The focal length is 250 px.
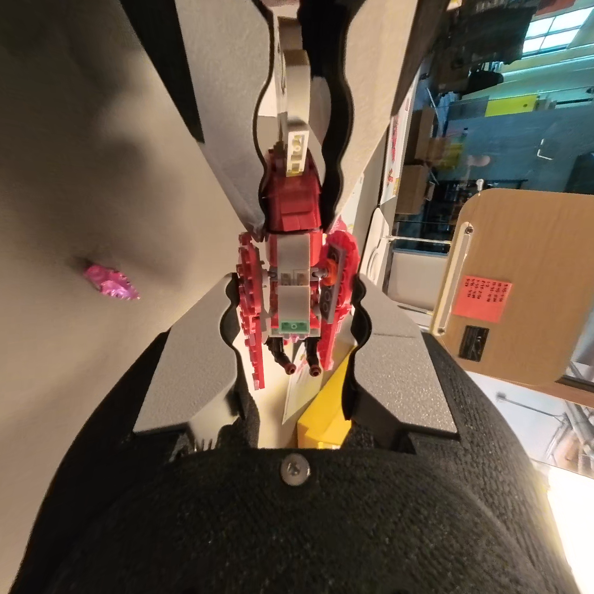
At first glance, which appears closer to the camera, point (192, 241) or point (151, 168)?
point (151, 168)

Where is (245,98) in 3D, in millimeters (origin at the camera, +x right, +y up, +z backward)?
(-17, 66, -83)

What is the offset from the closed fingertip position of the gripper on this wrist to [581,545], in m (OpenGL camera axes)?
(0.667, -0.597, -0.432)

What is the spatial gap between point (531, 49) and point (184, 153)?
285.79 inches

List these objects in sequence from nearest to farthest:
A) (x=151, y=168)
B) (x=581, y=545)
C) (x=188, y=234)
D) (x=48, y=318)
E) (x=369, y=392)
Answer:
1. (x=369, y=392)
2. (x=48, y=318)
3. (x=151, y=168)
4. (x=188, y=234)
5. (x=581, y=545)

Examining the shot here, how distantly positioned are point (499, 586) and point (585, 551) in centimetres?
99.0

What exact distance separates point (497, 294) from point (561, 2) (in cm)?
555.4

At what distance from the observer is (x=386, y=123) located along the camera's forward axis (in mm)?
104

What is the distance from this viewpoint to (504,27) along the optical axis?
8.210 feet

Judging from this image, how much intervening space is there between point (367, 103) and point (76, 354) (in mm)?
178

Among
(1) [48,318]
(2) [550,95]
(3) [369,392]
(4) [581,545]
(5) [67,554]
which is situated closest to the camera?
(5) [67,554]

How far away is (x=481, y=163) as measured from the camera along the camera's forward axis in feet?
13.52

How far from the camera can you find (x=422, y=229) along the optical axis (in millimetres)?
4339

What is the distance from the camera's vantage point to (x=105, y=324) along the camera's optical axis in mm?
138

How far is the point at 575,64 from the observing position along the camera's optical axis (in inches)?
157.77

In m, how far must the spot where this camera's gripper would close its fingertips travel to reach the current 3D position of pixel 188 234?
0.08

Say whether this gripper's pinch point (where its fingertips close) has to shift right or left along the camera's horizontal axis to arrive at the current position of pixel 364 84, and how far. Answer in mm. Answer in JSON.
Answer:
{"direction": "right", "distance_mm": 25}

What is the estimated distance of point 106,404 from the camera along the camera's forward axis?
0.07 metres

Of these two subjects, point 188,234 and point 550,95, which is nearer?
point 188,234

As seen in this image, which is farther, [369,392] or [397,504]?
[369,392]

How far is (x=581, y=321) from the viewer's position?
43.7 centimetres

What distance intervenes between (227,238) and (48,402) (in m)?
0.14

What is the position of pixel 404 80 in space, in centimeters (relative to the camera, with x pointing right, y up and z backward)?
(4.0, 8.1, -9.3)

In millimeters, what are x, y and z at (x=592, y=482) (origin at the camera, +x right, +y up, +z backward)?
(674, -422, -568)

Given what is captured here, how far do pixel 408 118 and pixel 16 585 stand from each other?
0.72 m

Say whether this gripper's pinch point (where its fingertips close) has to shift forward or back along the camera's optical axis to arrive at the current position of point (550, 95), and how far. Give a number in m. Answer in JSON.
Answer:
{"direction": "forward", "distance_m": 3.911}

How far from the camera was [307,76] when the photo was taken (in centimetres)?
8.4
